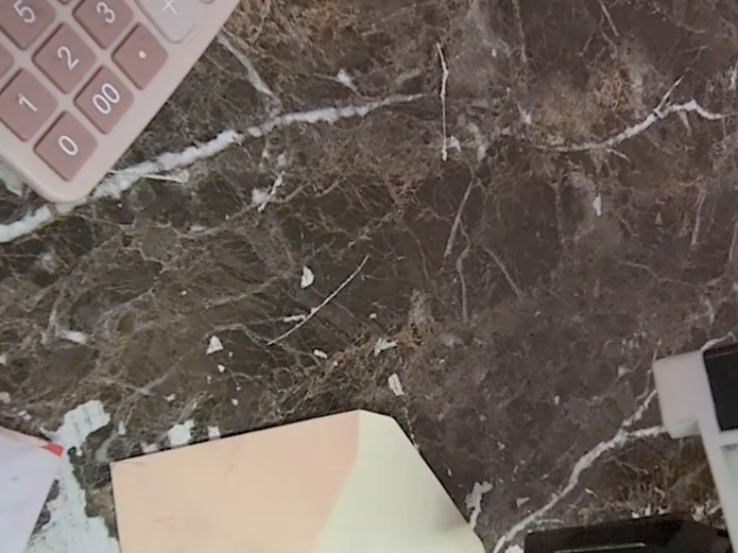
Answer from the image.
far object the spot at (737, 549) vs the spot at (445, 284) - The spot at (445, 284).
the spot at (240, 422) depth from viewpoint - 11.8 inches.
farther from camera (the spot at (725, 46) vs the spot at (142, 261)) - The spot at (725, 46).
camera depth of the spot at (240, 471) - 11.6 inches.
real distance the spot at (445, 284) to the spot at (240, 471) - 5.5 inches.
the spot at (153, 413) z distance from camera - 11.0 inches.
